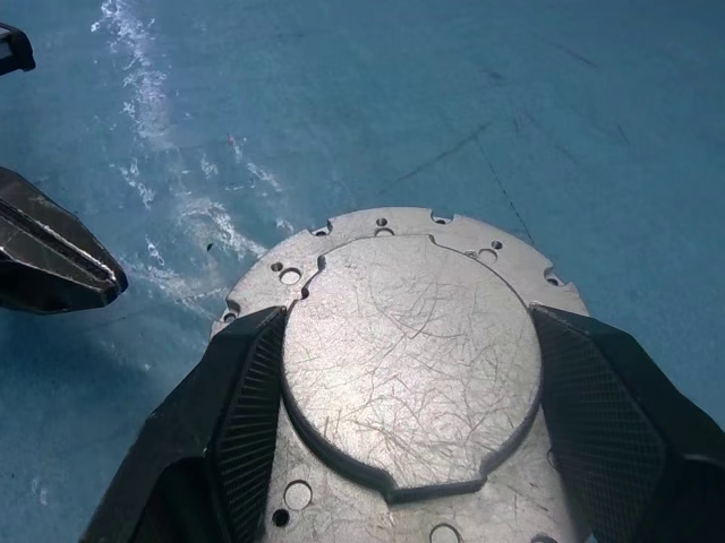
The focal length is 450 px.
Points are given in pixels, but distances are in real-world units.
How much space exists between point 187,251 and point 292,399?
93 millimetres

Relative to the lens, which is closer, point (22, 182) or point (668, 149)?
point (22, 182)

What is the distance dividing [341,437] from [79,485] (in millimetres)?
79

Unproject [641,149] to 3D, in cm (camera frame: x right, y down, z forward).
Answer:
(14.7, -6.4, 23.0)

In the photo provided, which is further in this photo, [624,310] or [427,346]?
[624,310]

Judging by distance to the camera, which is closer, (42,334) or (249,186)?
(42,334)

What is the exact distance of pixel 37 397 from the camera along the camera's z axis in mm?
125

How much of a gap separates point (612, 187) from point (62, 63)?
0.269 m

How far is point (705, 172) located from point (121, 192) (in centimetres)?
27.3

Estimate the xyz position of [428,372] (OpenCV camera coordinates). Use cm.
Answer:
(1.5, 2.1, 9.3)

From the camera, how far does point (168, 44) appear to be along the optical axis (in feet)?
0.760

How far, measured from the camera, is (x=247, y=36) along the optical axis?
24.4cm

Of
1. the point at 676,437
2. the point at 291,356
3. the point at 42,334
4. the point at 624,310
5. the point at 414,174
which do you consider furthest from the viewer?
the point at 414,174

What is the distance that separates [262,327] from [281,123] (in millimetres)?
144

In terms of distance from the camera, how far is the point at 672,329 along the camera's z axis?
16.8cm

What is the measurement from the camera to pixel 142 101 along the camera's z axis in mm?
204

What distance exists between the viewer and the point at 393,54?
0.251 m

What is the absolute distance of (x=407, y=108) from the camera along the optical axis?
0.739 feet

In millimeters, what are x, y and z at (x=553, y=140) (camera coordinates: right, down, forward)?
(99, -67, 225)

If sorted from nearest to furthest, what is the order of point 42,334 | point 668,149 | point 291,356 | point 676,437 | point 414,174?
point 676,437 < point 291,356 < point 42,334 < point 414,174 < point 668,149

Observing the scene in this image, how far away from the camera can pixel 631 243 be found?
0.193m

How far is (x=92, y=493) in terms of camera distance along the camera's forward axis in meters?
0.114

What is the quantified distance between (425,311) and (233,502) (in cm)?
5.5
